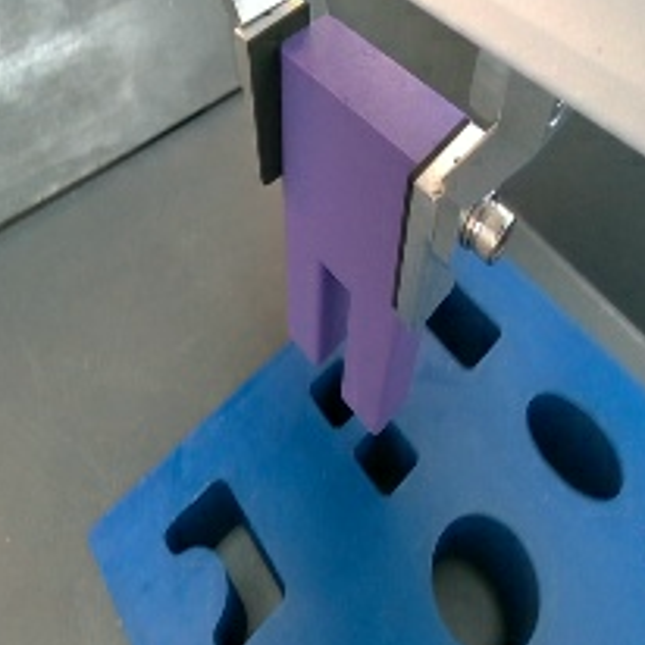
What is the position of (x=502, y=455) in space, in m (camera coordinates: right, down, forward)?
(0.081, 0.045, 0.220)

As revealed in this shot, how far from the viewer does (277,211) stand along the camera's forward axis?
1.189 ft

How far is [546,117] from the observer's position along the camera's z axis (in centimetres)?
8.8

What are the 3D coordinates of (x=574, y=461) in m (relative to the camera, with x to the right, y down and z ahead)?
(0.128, 0.053, 0.248)

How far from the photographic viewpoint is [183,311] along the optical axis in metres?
0.326

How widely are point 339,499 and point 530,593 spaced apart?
0.277 ft

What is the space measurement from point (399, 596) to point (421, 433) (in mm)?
56

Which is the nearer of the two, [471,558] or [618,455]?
[618,455]

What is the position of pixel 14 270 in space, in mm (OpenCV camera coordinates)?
(-221, -28, 347)

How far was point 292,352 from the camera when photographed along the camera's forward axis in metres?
0.249

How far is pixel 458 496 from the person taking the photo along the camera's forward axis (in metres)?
0.213

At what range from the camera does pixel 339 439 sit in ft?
0.744

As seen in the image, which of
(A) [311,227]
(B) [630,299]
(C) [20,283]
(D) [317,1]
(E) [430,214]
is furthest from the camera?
(D) [317,1]

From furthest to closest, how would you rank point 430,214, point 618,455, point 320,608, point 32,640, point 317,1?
1. point 317,1
2. point 32,640
3. point 618,455
4. point 320,608
5. point 430,214

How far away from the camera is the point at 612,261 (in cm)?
30.6

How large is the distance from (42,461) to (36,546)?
1.48 inches

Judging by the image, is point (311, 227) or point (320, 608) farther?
point (320, 608)

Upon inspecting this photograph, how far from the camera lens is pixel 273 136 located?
0.486ft

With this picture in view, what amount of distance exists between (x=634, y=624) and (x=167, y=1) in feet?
1.424

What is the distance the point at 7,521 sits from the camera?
26.8 centimetres

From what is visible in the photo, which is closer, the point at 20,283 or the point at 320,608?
the point at 320,608

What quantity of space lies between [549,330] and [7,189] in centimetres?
37.7
